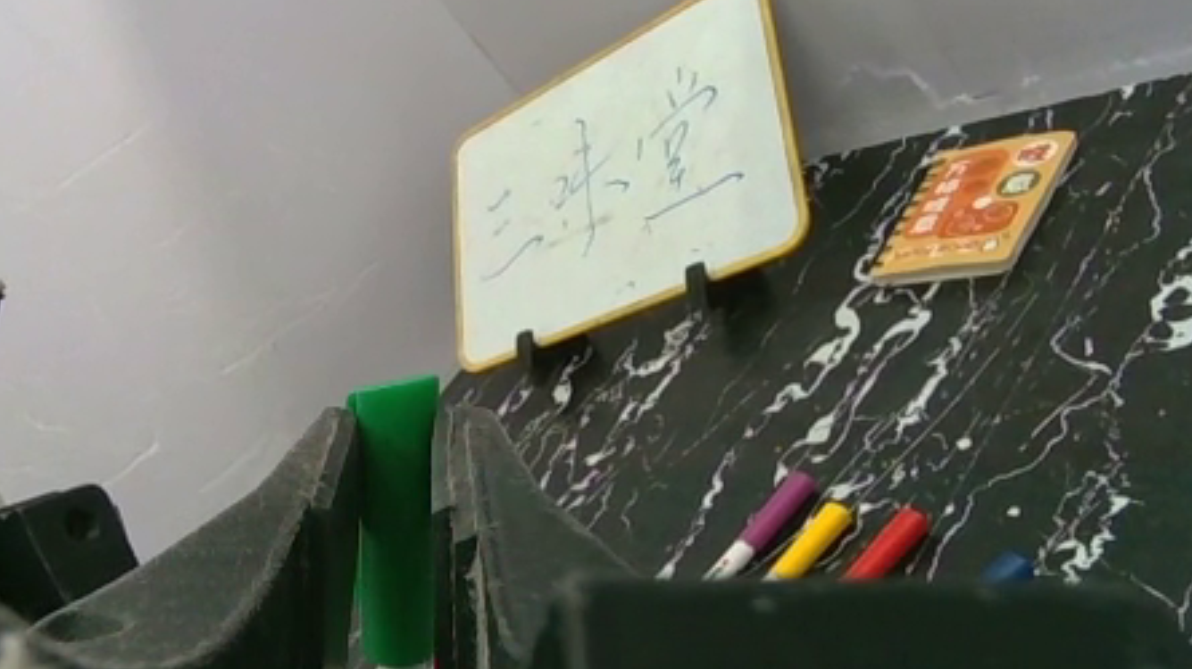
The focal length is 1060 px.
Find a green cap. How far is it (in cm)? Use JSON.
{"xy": [392, 413], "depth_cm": 14.6}
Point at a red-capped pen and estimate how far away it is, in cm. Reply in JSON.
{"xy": [912, 525], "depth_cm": 41.3}
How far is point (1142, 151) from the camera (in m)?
0.51
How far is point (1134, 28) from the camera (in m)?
0.56
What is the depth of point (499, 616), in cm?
7.3
